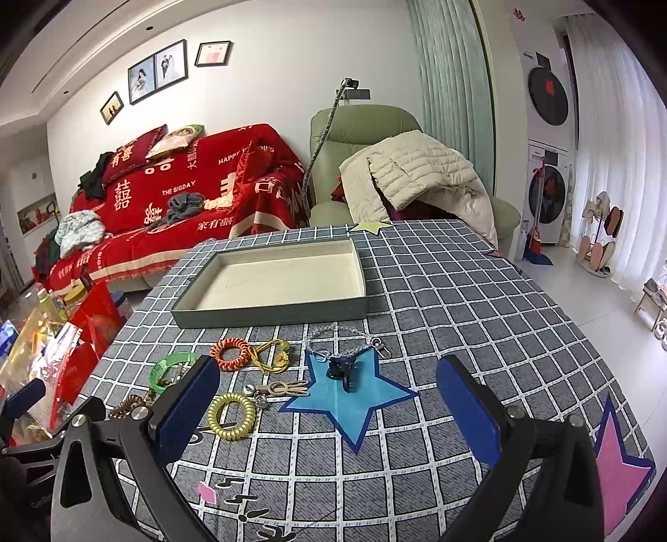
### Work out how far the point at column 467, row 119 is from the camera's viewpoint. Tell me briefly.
Roughly 41.8 inches from the viewpoint.

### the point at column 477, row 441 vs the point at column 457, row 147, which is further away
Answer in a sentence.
The more distant is the point at column 457, row 147.

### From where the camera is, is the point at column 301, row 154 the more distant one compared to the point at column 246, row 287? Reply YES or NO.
YES

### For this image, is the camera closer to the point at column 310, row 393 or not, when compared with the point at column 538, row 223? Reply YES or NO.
YES

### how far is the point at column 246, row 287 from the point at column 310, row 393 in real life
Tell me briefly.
Around 9.9 inches.

